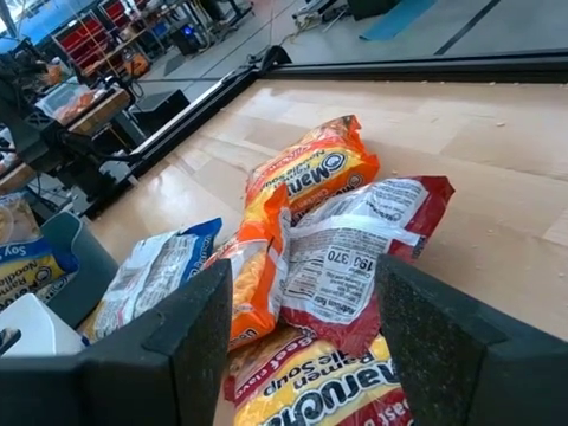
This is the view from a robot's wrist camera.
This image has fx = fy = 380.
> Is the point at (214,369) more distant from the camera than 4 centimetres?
Yep.
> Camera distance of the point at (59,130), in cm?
60.5 centimetres.
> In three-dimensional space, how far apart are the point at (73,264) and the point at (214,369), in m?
0.392 metres.
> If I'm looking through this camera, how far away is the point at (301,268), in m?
0.232 metres.
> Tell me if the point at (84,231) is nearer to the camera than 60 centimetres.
Yep.
